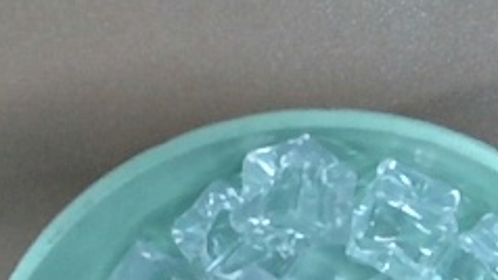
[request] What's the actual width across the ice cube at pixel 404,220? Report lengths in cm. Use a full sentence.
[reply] To grasp the ice cube at pixel 404,220, the gripper must open about 2.0 centimetres.
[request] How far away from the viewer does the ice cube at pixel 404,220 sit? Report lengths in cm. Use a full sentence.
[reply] The estimated depth of the ice cube at pixel 404,220 from the camera is 16.3 centimetres.
